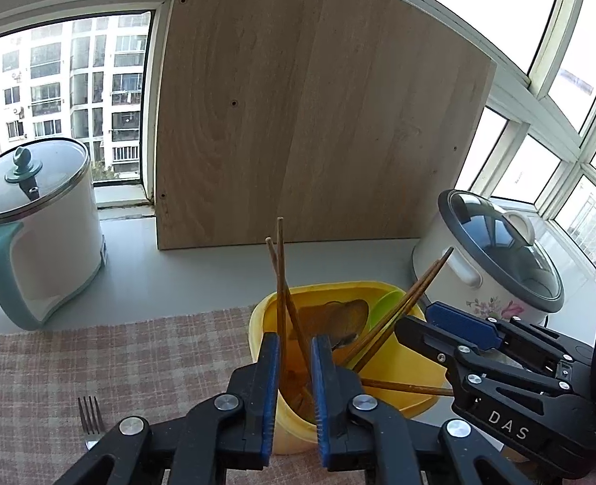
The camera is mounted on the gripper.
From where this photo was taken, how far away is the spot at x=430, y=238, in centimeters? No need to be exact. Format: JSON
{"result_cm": 45}
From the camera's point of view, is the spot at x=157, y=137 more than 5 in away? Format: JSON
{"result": true}
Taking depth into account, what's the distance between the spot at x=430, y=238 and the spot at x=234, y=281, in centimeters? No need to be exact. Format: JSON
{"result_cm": 30}
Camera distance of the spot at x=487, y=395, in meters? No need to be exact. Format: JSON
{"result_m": 0.10}
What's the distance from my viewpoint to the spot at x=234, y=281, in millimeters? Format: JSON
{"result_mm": 401}
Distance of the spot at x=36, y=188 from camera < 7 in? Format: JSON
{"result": false}
